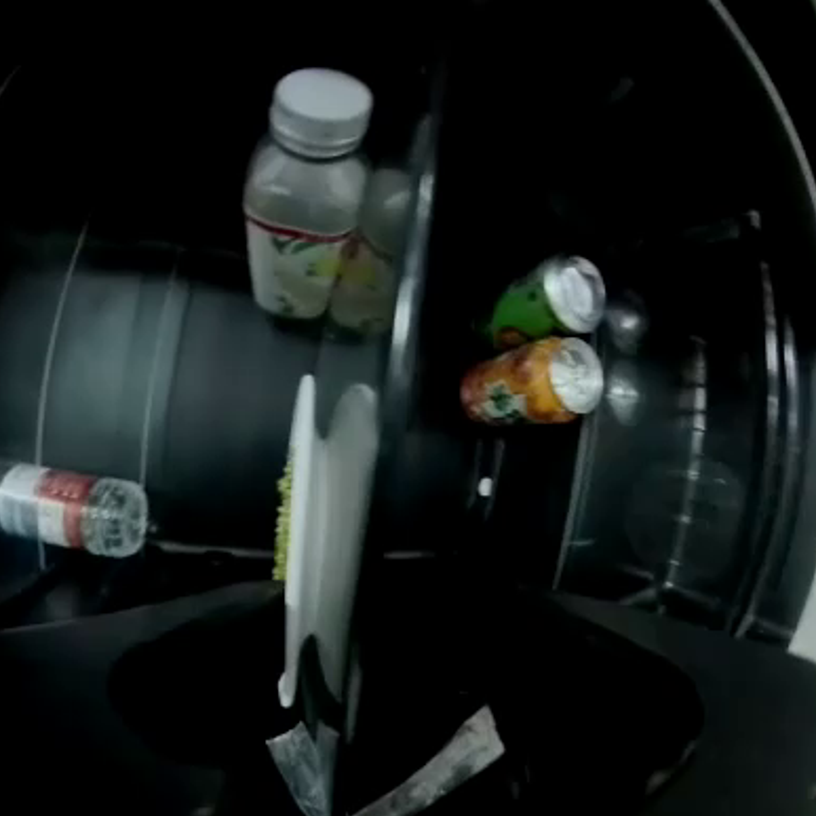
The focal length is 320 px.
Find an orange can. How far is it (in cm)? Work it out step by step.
Location: (530, 380)
Edges: (529, 343), (532, 423)
Apparent size = sqrt((532 - 529)**2 + (423 - 343)**2) = 80 px
Actual size ~ 5.7 cm
Depth = focal length * actual size / apparent size = 320 * 5.7 / 80 = 22.8 cm
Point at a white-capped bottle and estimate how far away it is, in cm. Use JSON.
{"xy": [308, 205], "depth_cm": 13.3}
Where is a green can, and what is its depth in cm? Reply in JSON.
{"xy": [547, 300], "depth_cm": 20.0}
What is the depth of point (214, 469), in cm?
26.6
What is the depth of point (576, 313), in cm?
20.0
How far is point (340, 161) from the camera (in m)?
0.117
